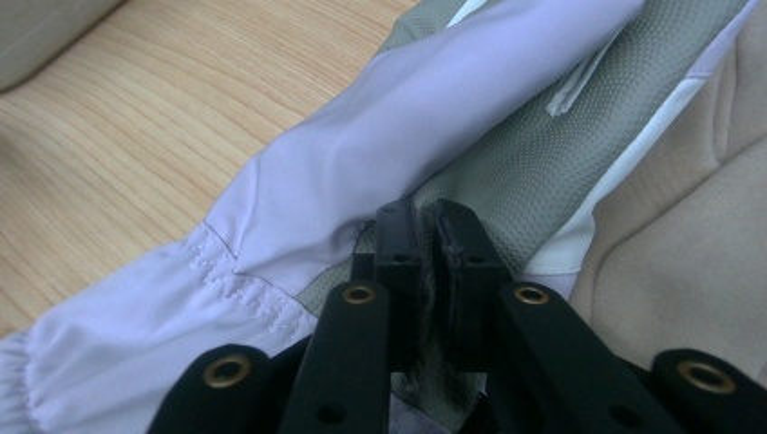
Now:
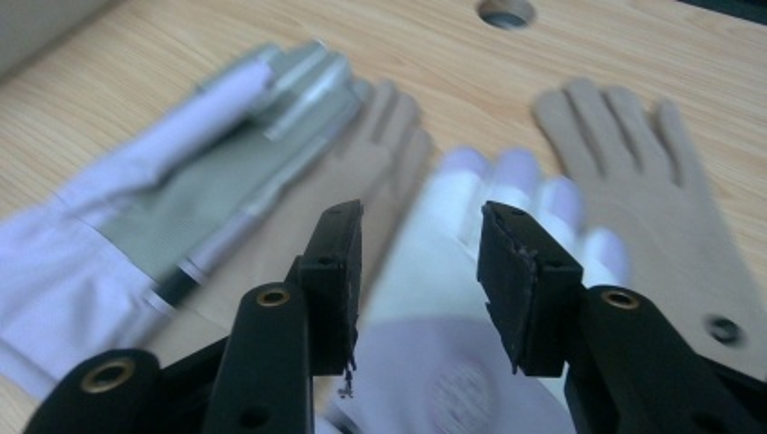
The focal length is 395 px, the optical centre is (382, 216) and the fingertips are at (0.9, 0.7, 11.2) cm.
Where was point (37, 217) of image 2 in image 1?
[169, 263]
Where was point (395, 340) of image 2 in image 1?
out of view
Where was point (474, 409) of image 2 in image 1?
out of view
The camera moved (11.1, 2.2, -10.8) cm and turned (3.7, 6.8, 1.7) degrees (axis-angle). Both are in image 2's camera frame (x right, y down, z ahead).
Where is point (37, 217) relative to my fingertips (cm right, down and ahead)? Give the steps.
Same point in image 1: (169, 263)
Lens distortion: small
Corrected for the turn = (169, 263) rotated by (-3.7, -6.8, -1.7) degrees = (103, 301)
Disparity in y = 301 − 217 = 84 px
Pixels from centre = 301 − 216 = 85 px
Depth = (focal length × move down − pixels from centre × move ahead) ÷ disparity = (395 × 2.2 − 85 × (-10.8)) ÷ 84 = (869 − (-918)) ÷ 84 = 1787 ÷ 84 = 21.3 cm
Right of the camera ≈ -18.9 cm
Down from the camera ≈ 0.1 cm
Offset = (right, down, depth) − fingertips = (-18.9, 0.1, 21.3) − (0.9, 0.7, 11.2) = (-19.8, -0.6, 10.1) cm
Is that point where the fingertips would close? no
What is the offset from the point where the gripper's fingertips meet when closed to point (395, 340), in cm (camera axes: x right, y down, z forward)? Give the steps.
Same point in image 1: out of view, so can't triangulate
Estimated depth ≈ 16.5 cm
Right of the camera = (x − centre x) × depth ÷ focal length = (395 − 382) × 16.5 ÷ 395 = 0.5 cm
Down from the camera = (y − centre y) × depth ÷ focal length = (340 − 216) × 16.5 ÷ 395 = 5.2 cm
Offset = (right, down, depth) − fingertips = (0.5, 5.2, 16.5) − (0.9, 0.7, 11.2) = (-0.4, 4.5, 5.3) cm
Is that point where the fingertips would close? no
